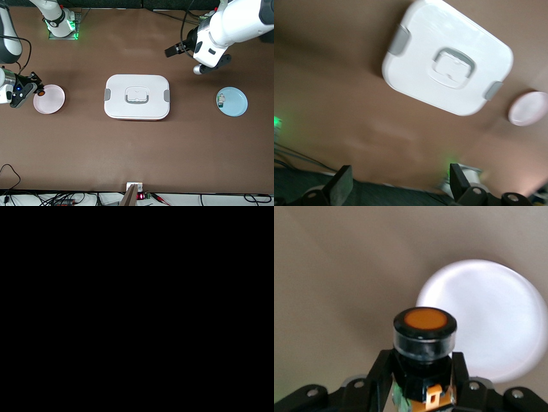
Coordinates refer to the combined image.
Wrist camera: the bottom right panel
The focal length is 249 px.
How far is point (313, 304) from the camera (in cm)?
44.8
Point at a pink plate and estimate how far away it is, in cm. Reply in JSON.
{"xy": [496, 320], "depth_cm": 36.9}
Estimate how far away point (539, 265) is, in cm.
34.1
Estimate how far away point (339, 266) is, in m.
0.420
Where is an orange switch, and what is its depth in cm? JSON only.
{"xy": [424, 342], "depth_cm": 13.3}
